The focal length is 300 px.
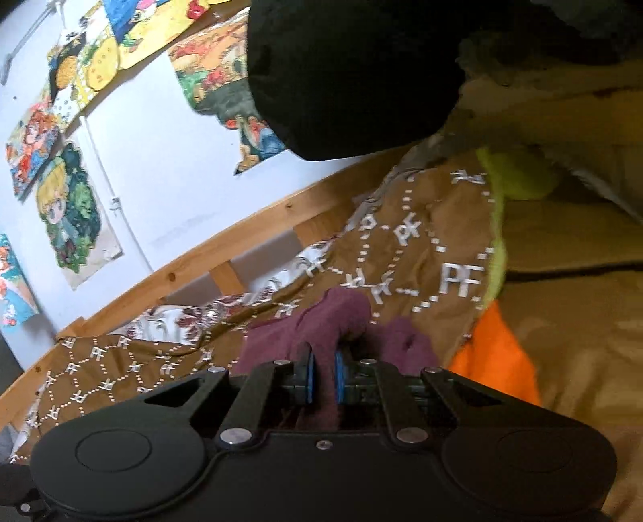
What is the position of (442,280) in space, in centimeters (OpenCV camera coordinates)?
(9.5, 0.4, 23.0)

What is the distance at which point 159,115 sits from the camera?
51.4 centimetres

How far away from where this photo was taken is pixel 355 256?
14.89 inches

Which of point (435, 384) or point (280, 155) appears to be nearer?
point (435, 384)

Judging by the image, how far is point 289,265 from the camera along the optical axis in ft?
1.765

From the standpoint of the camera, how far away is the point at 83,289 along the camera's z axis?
63.4cm

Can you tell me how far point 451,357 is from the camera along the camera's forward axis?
194 millimetres

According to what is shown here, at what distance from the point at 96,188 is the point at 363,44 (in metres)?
0.701

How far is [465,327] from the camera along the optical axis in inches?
7.86

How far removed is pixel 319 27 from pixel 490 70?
199mm

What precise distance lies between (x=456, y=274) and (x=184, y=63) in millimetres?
672

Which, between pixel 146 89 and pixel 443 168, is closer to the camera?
pixel 443 168

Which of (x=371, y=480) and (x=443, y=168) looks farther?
(x=443, y=168)

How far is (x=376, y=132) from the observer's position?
0.282 m

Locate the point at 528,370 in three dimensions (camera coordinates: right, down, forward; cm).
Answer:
(12.2, 5.7, 14.1)

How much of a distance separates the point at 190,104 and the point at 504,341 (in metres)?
0.671

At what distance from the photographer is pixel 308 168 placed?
1.856 ft

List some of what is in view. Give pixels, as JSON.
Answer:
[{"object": "maroon garment", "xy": [342, 317]}]
